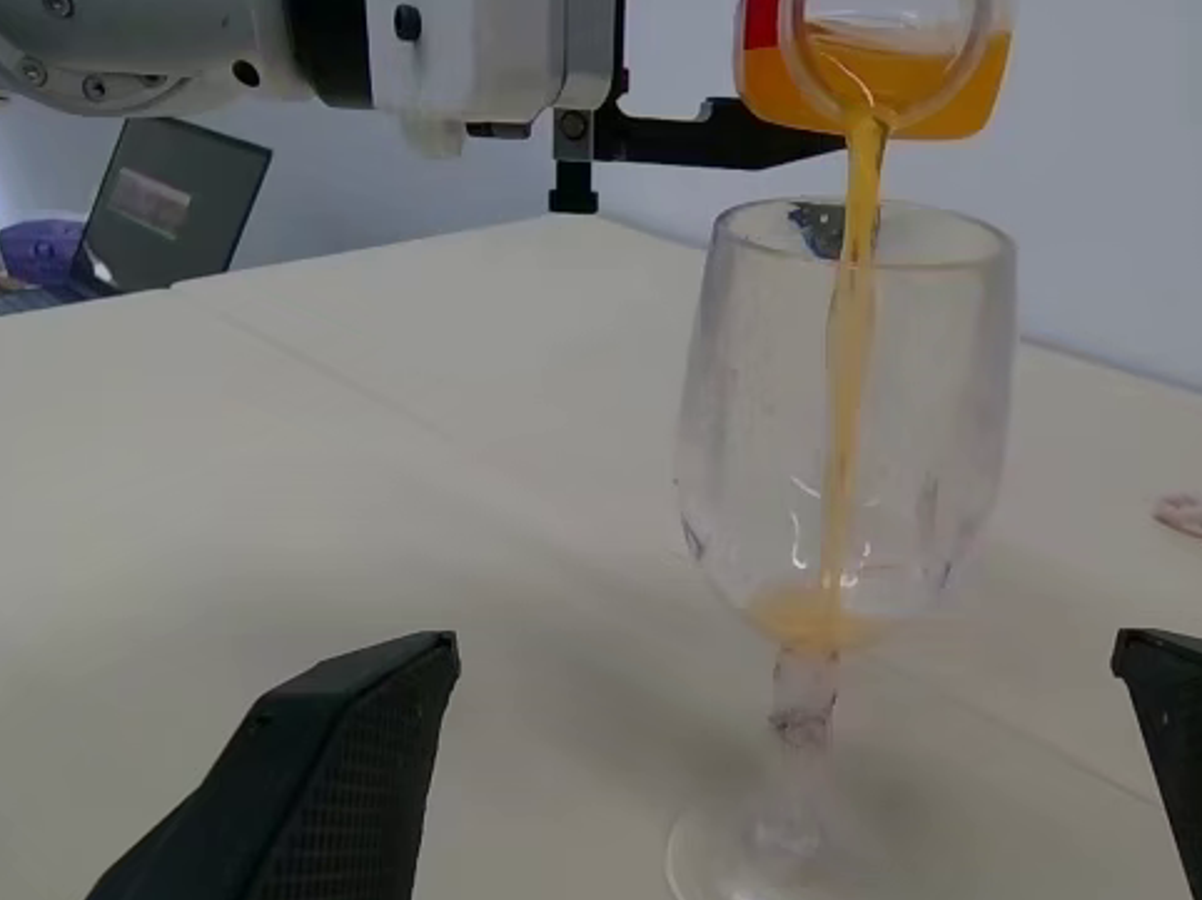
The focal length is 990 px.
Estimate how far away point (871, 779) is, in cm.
30.1
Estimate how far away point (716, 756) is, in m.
0.307
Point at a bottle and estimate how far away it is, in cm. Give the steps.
Pixel: (903, 43)
Endpoints: (736, 54), (1008, 54)
Apparent size = 1008 - 736 = 272 px
Physical size: about 5.3 cm
Distance = focal length * physical size / apparent size = 990 * 5.3 / 272 = 19.3 cm
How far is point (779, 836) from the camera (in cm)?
28.0
